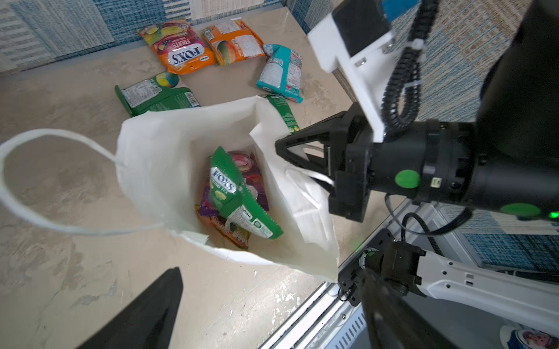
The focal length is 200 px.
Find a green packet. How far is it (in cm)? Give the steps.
Position in the image: (233, 201)
Opposite edges: (210, 163), (260, 236)
Size in pixels = sqrt((260 - 210)**2 + (236 - 163)**2) = 88 px
Actual size ~ 11.1 cm
Distance = focal length * actual size / size in pixels = 200 * 11.1 / 88 = 25.2 cm
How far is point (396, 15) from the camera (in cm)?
12.4
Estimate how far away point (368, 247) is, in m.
0.497
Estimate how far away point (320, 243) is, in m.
0.222
